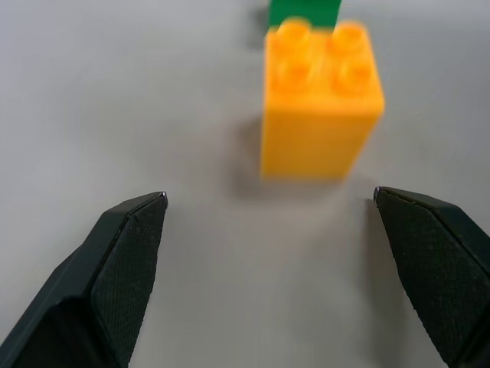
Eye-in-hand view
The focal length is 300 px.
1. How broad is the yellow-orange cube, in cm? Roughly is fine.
3
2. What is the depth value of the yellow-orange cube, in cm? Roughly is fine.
8
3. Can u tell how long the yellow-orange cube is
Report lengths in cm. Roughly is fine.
5
